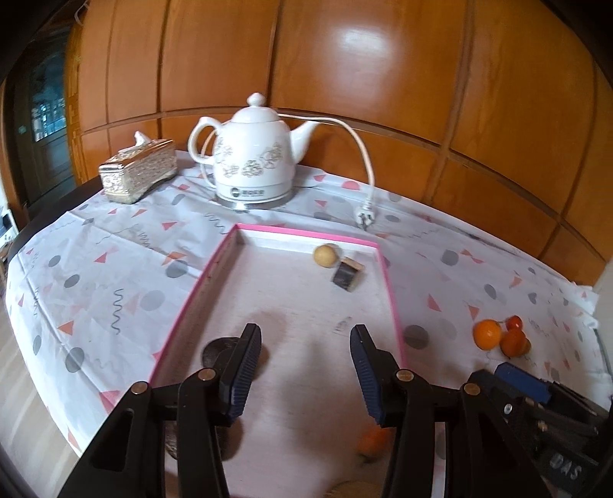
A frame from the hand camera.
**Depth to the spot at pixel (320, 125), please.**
about 0.420 m

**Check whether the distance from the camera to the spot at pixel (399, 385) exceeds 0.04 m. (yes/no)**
yes

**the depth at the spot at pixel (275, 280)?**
about 0.257 m

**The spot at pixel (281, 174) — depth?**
about 0.364 m

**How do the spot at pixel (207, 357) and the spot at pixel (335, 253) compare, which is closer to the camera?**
the spot at pixel (207, 357)

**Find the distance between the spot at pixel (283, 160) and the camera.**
about 0.351 m

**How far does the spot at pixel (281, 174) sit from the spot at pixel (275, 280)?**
about 0.197 m

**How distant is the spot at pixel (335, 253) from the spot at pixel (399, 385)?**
about 0.213 m

